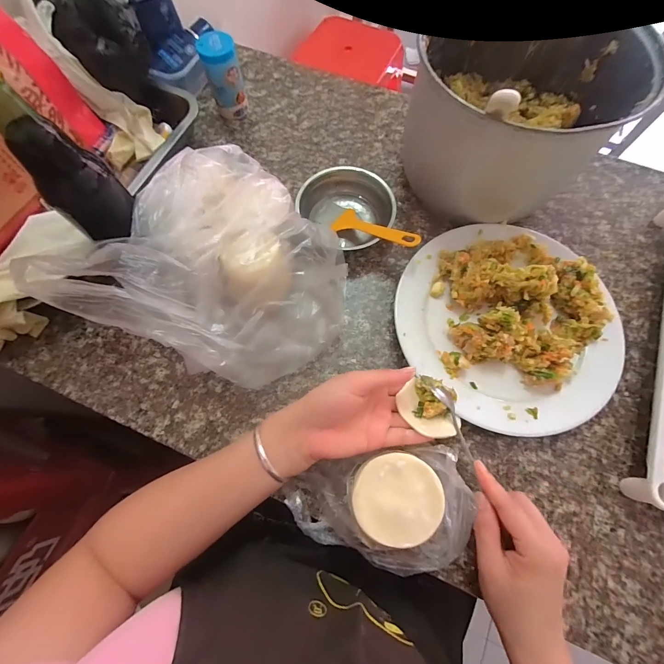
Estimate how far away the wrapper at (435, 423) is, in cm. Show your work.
Edge pixels: (405, 383), (455, 435)
True span ~ 7.2 cm
Span in the image = sqrt((455 - 405)**2 + (435 - 383)**2) = 72 px
Focal length ~ 320 px
Depth = focal length * true span / span in the image = 320 * 7.2 / 72 = 32.0 cm
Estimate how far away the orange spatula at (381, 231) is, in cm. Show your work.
Edge pixels: (333, 221), (421, 239)
True span ~ 10.8 cm
Span in the image = sqrt((421 - 333)**2 + (239 - 221)**2) = 90 px
Depth = focal length * true span / span in the image = 320 * 10.8 / 90 = 38.4 cm
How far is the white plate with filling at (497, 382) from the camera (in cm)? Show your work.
Edge pixels: (394, 330), (623, 330)
True span ~ 25.4 cm
Span in the image = 623 - 394 = 229 px
Depth = focal length * true span / span in the image = 320 * 25.4 / 229 = 35.5 cm
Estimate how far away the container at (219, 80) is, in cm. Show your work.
Edge pixels: (208, 31), (240, 118)
True span ~ 12.9 cm
Span in the image = sqrt((240 - 208)**2 + (118 - 31)**2) = 93 px
Depth = focal length * true span / span in the image = 320 * 12.9 / 93 = 44.4 cm
